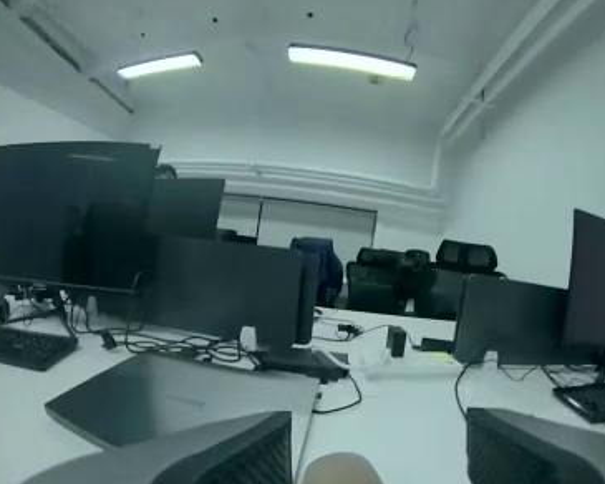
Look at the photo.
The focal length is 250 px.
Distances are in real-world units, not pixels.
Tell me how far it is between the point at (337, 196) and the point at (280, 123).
4.5 feet.
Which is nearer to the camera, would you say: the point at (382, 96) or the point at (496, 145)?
The point at (496, 145).
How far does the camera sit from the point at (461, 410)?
1.0 feet.
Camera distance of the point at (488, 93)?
6.0 feet.
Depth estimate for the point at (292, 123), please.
12.0 feet.
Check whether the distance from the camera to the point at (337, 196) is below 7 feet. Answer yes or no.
No.
